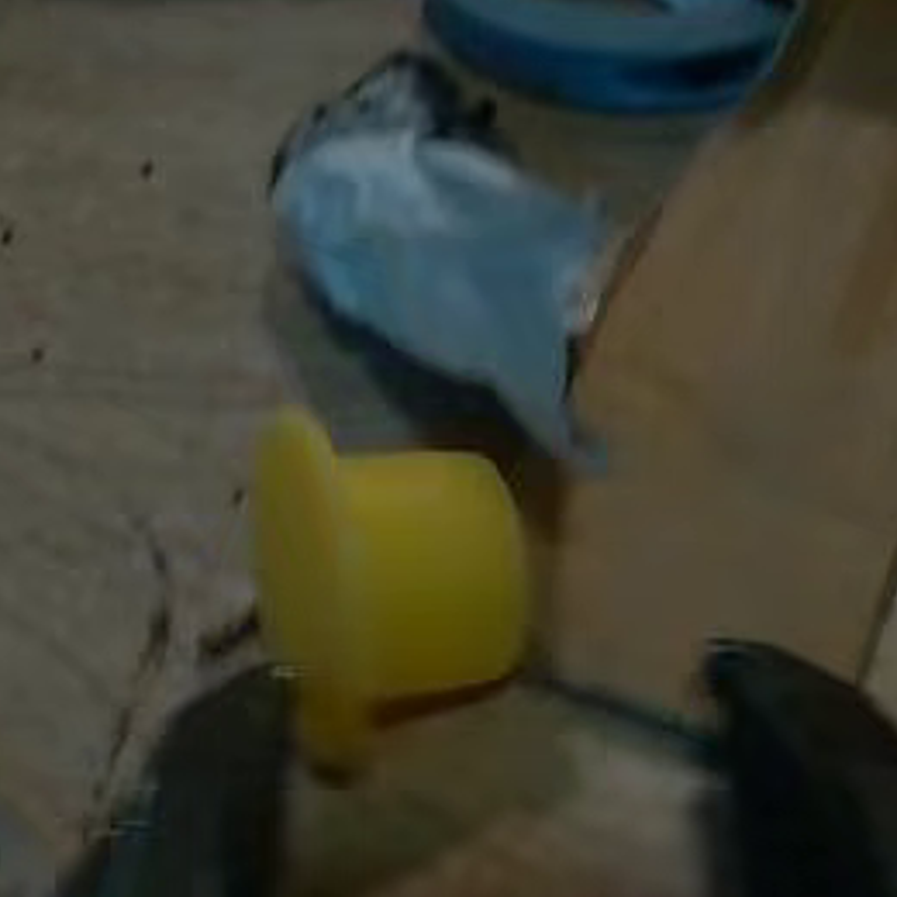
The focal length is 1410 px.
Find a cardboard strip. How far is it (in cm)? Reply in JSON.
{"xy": [802, 343], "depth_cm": 13.8}
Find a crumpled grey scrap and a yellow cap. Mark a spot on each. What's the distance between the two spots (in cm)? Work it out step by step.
Crumpled grey scrap: at (439, 257), depth ≈ 12.9 cm
Yellow cap: at (381, 564), depth ≈ 11.0 cm
Gap across the image ≈ 2.8 cm
Depth gap = 12.9 − 11.0 = 1.9 cm
Distance = √(gap across the image² + depth gap²) = √(2.8² + 1.9²) = 3.4 cm
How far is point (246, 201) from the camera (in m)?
0.170
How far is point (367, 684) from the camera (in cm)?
11.3
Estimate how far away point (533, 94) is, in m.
0.180
